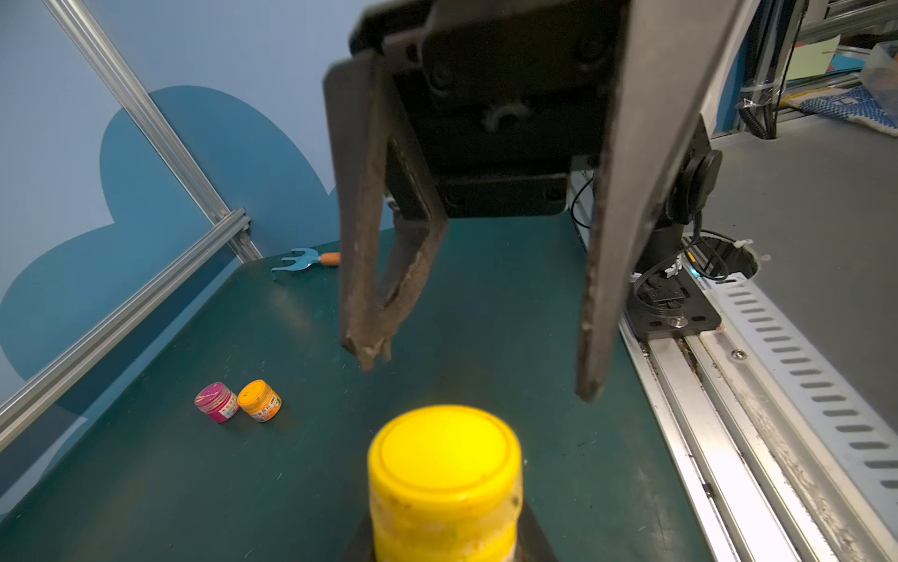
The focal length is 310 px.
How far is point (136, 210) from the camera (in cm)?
52.8
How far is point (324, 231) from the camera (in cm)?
67.3
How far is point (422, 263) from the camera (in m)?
0.128
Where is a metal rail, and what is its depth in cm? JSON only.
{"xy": [173, 277], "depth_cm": 53.3}
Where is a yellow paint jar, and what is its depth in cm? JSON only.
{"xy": [444, 455], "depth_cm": 6.6}
